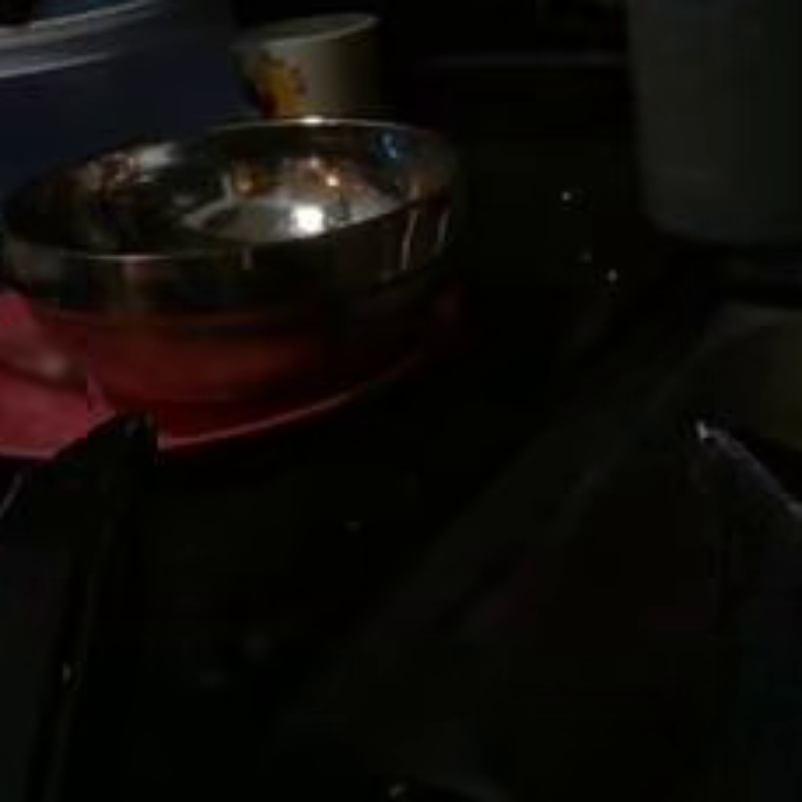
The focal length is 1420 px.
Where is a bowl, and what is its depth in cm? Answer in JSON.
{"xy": [246, 260], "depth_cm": 43.7}
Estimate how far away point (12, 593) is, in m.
0.083
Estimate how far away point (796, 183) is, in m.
0.581
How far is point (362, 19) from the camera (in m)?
0.819
